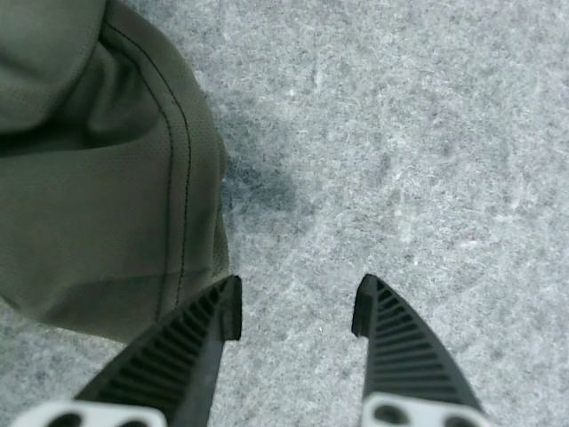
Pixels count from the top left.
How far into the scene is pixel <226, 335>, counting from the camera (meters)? ~0.114 meters.
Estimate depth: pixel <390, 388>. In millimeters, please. ~82 millimeters.
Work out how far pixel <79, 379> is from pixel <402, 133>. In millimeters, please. ~171 millimeters.
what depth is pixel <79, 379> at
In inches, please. ~6.4 inches.
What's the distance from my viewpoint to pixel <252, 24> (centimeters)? ~18.4 centimeters.
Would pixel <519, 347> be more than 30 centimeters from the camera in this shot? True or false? False.
